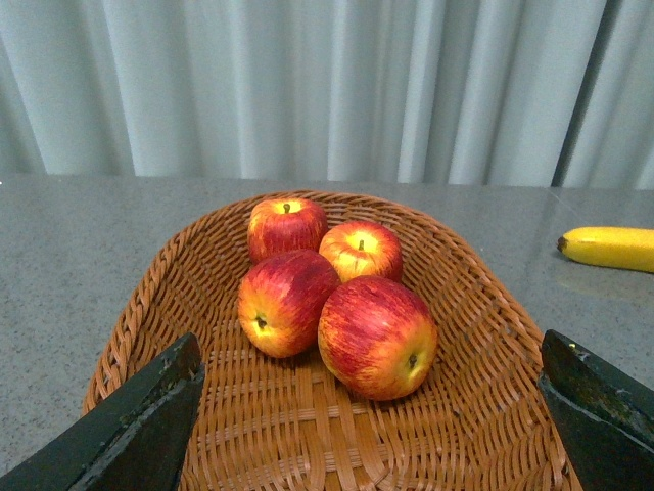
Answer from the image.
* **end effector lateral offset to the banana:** 291 millimetres right.
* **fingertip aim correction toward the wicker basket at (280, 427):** 36 millimetres left, 141 millimetres down.
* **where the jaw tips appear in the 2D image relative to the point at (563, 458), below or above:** Above.
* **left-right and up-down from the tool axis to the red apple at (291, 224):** 36 millimetres left, 73 millimetres down.
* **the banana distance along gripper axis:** 277 millimetres.
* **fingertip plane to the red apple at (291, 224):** 213 millimetres.
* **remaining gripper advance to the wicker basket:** 80 millimetres.
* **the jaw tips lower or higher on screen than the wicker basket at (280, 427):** Higher.
